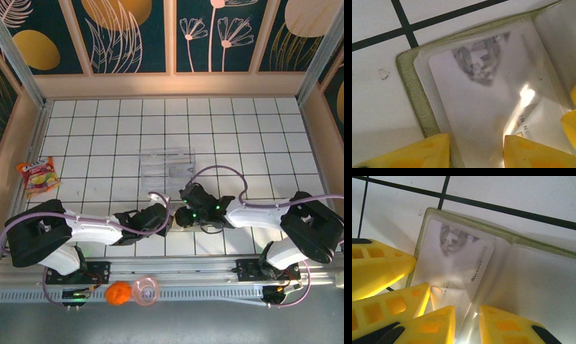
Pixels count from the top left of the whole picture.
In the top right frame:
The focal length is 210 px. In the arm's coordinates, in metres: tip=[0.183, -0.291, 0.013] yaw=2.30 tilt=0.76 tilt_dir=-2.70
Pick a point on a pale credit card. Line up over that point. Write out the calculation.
Pale credit card: pixel (480, 99)
Spot straight below the gripper: (474, 145)
Offset right in the picture ≈ 0.002 m
Offset up in the picture ≈ 0.021 m
Picture right, in the arm's axes = (cos(yaw), sin(yaw)) = (cos(2.30), sin(2.30)) = (-0.666, 0.746)
Picture up, in the arm's axes = (-sin(yaw), cos(yaw)) = (-0.746, -0.666)
Move = offset right × picture right + offset up × picture up = 0.002 × (-0.666, 0.746) + 0.021 × (-0.746, -0.666) = (-0.017, -0.012) m
New position = tip + move = (0.183, -0.291) + (-0.017, -0.012) = (0.166, -0.303) m
Distance to move = √((-0.017)² + (-0.012)²) = 0.021 m
Lined up before moving (within 0.02 m)? 0.021 ≥ 0.02, so no
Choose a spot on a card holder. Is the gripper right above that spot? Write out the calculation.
Card holder: pixel (408, 73)
Spot straight below the gripper: (474, 145)
Offset right in the picture ≈ -0.032 m
Offset up in the picture ≈ 0.033 m
Picture right, in the arm's axes = (cos(yaw), sin(yaw)) = (cos(2.30), sin(2.30)) = (-0.666, 0.746)
Picture up, in the arm's axes = (-sin(yaw), cos(yaw)) = (-0.746, -0.666)
Move = offset right × picture right + offset up × picture up = -0.032 × (-0.666, 0.746) + 0.033 × (-0.746, -0.666) = (-0.003, -0.046) m
New position = tip + move = (0.183, -0.291) + (-0.003, -0.046) = (0.180, -0.337) m
Distance to move = √((-0.003)² + (-0.046)²) = 0.046 m
Lined up (within 0.02 m)? 0.046 ≥ 0.02, so no
